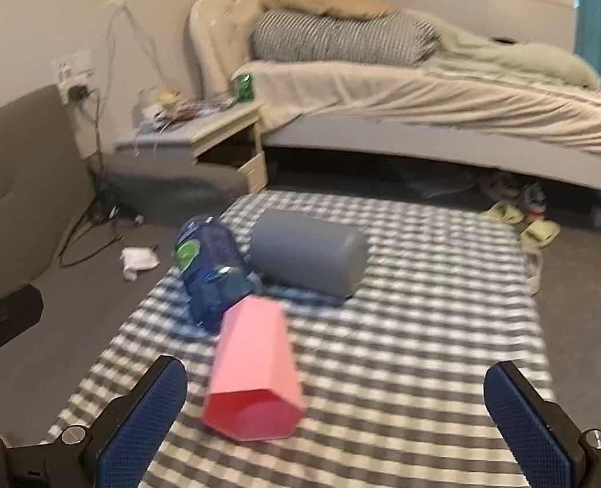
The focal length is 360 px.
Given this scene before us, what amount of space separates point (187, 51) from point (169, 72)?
0.158 meters

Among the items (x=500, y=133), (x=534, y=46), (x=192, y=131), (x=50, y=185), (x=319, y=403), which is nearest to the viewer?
(x=319, y=403)

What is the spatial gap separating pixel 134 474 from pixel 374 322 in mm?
262

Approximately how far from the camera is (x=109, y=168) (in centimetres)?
91.0

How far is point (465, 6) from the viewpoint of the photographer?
199.2cm

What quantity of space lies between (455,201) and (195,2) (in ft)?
5.045

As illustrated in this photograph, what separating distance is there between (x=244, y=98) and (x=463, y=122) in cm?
85.6

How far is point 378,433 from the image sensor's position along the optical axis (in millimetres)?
218

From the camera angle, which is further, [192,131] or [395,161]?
[395,161]

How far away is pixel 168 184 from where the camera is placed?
0.850 m

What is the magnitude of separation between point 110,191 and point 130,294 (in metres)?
0.418

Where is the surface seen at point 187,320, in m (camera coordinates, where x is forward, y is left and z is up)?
(0.328, 0.111, -0.072)

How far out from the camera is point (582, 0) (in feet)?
5.158

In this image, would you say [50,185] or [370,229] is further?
[50,185]

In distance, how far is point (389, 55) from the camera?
131.3 centimetres

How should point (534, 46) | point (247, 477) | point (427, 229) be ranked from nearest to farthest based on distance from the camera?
point (247, 477)
point (427, 229)
point (534, 46)

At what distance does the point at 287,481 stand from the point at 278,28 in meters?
1.758

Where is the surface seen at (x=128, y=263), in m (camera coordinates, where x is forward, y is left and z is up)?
(0.713, 0.376, -0.039)

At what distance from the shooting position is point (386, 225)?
1.455 ft

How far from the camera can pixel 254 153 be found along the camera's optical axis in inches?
57.34

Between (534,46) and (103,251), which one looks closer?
(103,251)

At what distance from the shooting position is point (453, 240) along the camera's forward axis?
15.90 inches

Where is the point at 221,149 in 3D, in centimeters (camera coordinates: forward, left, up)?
(130.4, 30.5, 35.8)
